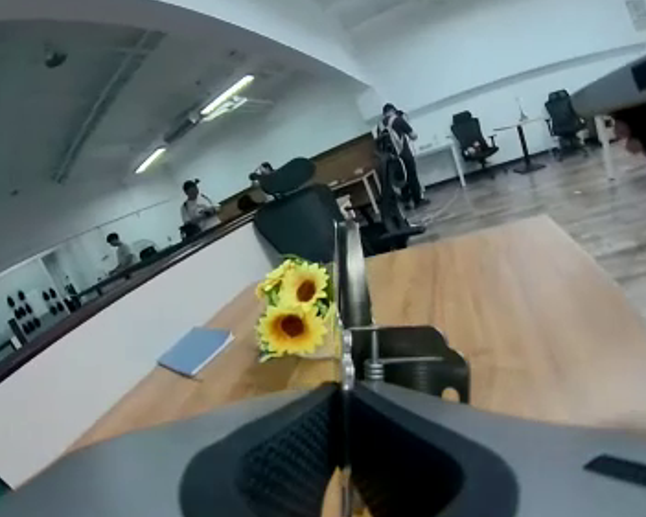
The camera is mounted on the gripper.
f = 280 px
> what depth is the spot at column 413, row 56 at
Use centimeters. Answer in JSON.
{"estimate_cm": 380.6}
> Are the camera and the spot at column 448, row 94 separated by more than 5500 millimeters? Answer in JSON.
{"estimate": false}
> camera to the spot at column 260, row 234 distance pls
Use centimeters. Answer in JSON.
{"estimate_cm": 116.5}
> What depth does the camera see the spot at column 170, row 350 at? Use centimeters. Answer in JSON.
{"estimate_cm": 70.6}
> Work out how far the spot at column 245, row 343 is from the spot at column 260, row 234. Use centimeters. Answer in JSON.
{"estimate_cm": 61.9}
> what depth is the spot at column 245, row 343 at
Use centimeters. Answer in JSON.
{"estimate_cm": 63.1}
